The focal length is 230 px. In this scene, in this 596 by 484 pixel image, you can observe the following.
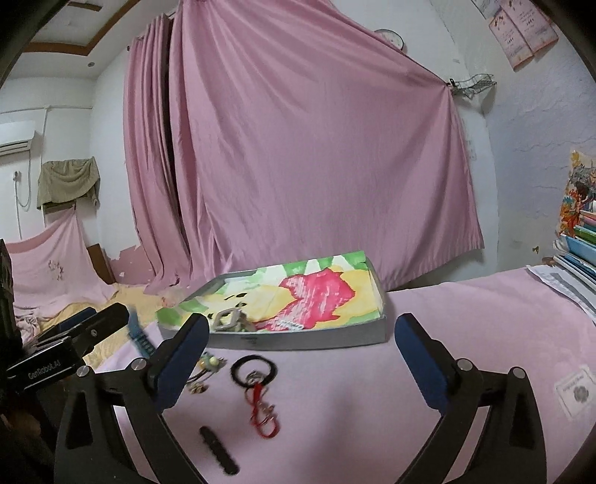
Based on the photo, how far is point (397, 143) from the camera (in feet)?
3.01

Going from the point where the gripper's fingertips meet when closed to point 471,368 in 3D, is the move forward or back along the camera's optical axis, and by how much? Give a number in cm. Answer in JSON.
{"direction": "back", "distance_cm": 7.4}

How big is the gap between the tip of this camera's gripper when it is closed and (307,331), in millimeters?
128

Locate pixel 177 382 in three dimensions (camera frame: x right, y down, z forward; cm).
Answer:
(-4.6, 4.9, 6.6)

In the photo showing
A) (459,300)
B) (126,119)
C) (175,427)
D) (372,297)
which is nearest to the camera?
(175,427)

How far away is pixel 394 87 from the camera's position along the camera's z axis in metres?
0.83

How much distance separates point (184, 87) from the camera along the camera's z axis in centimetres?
102.0

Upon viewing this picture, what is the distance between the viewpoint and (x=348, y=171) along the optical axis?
100.7 cm

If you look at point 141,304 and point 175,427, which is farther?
point 141,304

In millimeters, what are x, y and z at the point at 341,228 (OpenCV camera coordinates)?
(196, -106, 1068)

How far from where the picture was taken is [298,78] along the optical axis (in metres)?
0.93

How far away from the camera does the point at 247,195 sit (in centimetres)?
109.6

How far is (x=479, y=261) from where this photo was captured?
3.394ft

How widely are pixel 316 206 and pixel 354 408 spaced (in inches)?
38.15

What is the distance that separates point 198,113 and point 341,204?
94.1 cm

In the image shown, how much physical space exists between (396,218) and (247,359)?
943 mm

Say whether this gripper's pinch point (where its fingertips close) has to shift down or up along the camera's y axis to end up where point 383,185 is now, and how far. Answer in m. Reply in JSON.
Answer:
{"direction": "up", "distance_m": 0.343}

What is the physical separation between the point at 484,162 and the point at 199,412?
1.48 metres

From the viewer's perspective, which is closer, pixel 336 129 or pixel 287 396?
pixel 287 396

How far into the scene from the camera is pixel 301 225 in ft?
3.59

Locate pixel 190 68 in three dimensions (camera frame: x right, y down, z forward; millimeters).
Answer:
(-674, -1133, 954)

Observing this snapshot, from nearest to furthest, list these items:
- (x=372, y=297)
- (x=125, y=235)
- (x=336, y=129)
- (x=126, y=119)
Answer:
(x=372, y=297) → (x=336, y=129) → (x=126, y=119) → (x=125, y=235)

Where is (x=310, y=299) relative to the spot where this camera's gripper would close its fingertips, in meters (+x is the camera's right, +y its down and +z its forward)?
(0.017, 0.048, 0.265)

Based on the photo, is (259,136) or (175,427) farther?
(259,136)

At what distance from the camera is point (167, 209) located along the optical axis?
135.4 centimetres

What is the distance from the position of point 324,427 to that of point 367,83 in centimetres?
122.9

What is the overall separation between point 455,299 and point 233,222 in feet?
3.35
